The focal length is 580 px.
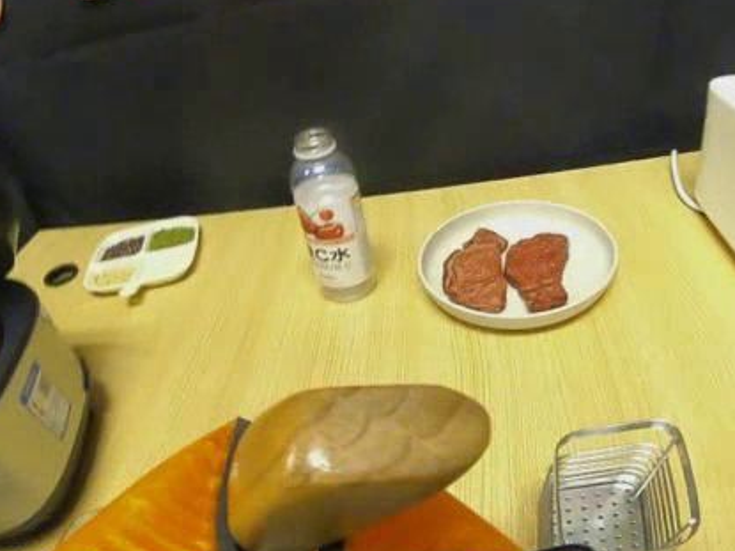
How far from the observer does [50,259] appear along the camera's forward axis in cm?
82.0

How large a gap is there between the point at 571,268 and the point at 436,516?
51.4 cm

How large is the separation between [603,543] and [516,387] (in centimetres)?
18.3

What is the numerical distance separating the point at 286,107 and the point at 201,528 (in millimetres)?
735

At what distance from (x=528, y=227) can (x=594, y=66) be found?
0.272 metres

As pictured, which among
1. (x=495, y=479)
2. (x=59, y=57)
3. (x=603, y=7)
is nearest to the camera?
(x=495, y=479)

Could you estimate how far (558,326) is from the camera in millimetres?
520

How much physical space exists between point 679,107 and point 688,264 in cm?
31.5

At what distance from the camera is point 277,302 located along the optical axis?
63.7 centimetres

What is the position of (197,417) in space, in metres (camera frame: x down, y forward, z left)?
(0.155, 0.499, 0.150)

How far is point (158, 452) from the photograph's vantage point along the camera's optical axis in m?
0.463

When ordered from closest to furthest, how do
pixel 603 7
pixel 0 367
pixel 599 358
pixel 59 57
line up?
pixel 0 367, pixel 599 358, pixel 603 7, pixel 59 57

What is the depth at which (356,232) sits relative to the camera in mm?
567

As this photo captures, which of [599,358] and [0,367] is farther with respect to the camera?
[599,358]

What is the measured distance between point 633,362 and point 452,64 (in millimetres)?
477

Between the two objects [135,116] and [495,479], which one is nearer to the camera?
[495,479]

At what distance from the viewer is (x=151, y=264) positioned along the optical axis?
2.384ft

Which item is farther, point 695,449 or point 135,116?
point 135,116

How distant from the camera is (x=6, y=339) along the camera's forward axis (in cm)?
36.0

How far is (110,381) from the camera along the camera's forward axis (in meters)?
0.556

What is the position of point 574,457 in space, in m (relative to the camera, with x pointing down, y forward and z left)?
(0.159, 0.385, -0.157)

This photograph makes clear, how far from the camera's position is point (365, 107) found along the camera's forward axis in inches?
29.28

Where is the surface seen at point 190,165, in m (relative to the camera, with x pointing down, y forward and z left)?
(-0.189, 0.832, 0.273)
